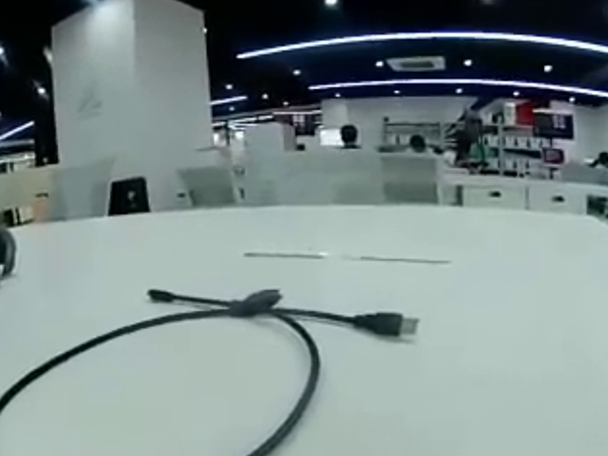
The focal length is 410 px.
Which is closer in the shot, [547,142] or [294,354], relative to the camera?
[294,354]

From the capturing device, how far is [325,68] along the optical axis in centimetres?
592.0

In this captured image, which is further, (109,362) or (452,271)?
(452,271)

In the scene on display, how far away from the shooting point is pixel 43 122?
315.3 centimetres

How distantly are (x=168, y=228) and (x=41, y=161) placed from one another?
3.098m

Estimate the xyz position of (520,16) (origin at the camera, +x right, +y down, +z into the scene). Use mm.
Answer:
(2756, -2739, 4095)

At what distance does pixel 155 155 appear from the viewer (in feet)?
9.969

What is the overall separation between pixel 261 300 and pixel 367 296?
4.21 inches

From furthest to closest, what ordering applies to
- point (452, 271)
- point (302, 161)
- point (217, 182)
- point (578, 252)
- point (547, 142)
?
point (547, 142), point (217, 182), point (302, 161), point (578, 252), point (452, 271)

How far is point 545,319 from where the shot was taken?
31.3cm

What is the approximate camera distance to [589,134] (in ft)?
18.058

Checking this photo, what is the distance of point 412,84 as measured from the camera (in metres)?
6.125

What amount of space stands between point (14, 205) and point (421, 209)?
318.86 inches

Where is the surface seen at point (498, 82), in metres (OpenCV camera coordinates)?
(3.232, -2.482, 5.873)

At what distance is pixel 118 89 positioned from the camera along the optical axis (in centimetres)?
281.8

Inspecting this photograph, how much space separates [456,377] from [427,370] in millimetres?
21

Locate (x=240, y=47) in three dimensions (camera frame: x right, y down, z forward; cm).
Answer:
(-82.4, -258.6, 531.4)

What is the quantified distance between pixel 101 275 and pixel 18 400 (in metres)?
0.355

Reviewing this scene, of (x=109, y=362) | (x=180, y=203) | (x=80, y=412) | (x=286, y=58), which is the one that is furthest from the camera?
(x=286, y=58)

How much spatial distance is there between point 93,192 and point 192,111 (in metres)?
2.102

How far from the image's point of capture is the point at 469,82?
5.947 m

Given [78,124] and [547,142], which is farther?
[547,142]

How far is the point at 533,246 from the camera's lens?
59.7 centimetres
